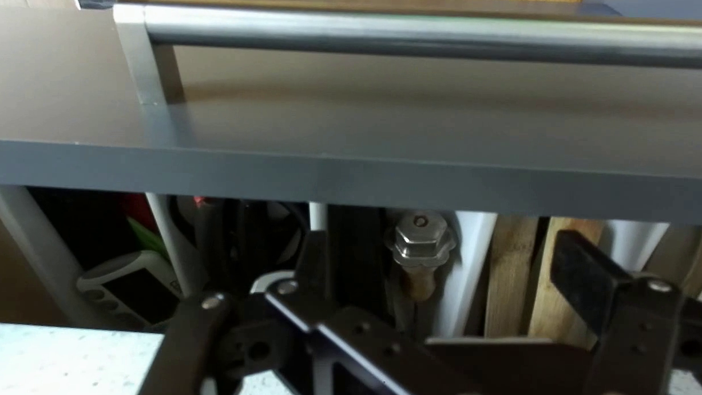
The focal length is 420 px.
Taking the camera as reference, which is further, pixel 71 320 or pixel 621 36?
pixel 71 320

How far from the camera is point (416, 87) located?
17.3 cm

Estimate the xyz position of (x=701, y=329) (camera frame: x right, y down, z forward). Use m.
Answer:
(0.092, 0.035, 0.109)

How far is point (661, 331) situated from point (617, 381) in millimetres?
25

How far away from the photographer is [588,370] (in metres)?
0.078

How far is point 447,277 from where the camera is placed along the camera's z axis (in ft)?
0.911

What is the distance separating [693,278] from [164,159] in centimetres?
31.2

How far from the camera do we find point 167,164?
0.143 meters

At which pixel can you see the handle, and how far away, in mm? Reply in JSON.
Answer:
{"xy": [412, 36], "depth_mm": 139}

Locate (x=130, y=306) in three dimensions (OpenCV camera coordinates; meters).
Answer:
(-0.163, 0.081, 0.314)

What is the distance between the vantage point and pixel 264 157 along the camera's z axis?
13.9cm

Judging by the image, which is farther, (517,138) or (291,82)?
(291,82)

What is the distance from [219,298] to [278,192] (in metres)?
0.049

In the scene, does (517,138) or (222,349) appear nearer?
(222,349)

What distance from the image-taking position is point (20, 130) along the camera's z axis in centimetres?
14.7

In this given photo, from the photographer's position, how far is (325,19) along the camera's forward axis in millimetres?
140

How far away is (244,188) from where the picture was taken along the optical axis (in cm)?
14.7

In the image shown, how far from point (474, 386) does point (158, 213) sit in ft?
0.653
